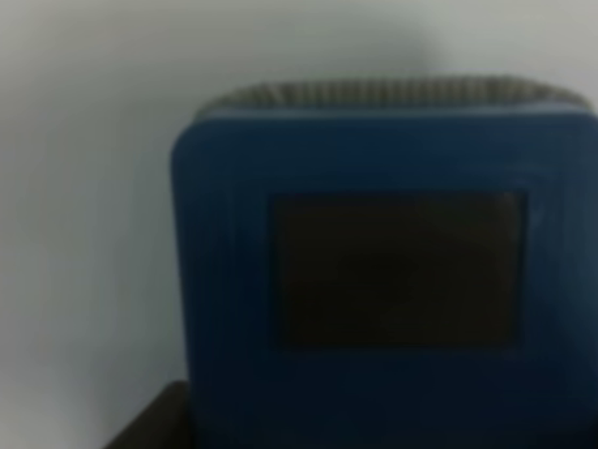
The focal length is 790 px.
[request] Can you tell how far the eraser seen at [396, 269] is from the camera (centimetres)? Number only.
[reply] 9.5
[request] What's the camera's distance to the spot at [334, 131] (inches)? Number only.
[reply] 3.6
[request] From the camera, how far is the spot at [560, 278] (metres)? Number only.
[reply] 0.095
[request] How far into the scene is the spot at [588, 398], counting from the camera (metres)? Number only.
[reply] 0.098
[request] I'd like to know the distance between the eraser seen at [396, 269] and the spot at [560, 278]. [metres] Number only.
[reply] 0.020
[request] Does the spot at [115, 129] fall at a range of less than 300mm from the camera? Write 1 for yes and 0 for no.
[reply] 1
